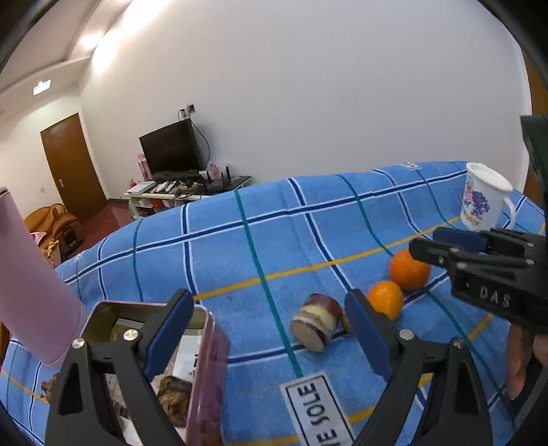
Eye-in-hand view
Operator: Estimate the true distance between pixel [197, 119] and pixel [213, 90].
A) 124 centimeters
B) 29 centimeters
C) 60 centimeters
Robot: B
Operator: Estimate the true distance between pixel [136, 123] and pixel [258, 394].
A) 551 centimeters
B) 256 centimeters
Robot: B
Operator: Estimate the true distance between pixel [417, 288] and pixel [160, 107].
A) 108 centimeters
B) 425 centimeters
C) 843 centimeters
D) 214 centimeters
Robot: D
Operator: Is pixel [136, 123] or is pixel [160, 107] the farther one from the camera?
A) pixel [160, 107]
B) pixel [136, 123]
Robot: B
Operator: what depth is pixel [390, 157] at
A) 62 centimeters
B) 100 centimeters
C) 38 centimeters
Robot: B
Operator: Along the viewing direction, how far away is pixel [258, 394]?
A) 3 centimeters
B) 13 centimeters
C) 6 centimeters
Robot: B
